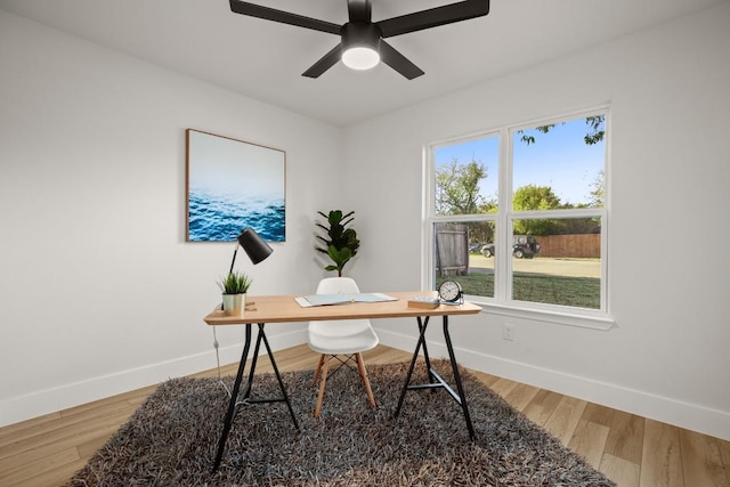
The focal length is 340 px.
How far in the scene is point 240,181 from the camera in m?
3.31

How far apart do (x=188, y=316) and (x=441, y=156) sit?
2.92 metres

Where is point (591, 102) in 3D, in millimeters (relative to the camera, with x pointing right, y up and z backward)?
(1715, 1071, -2551)

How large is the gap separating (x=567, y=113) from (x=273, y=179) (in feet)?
9.09

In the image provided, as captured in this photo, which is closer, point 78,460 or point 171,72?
point 78,460

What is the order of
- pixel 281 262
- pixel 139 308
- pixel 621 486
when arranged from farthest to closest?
pixel 281 262, pixel 139 308, pixel 621 486

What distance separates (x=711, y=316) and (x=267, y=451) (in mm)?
2814

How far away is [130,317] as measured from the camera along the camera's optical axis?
270 centimetres

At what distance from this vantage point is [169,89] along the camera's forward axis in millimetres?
2881

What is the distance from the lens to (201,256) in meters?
3.11

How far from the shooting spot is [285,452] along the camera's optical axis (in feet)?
6.10

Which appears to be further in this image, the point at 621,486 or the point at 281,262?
the point at 281,262

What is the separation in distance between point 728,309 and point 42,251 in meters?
4.47

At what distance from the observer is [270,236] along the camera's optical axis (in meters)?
3.59

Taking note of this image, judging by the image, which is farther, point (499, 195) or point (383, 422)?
point (499, 195)

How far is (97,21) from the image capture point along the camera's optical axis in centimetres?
226

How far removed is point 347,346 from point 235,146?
7.35ft

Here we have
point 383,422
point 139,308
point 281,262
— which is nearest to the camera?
point 383,422

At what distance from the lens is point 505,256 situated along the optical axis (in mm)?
3064

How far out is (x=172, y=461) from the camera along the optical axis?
1.77 metres

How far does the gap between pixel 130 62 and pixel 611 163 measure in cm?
378

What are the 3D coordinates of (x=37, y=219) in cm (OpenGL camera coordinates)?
(-224, 16, -230)

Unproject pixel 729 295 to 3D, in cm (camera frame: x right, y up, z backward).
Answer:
(222, -32, -205)
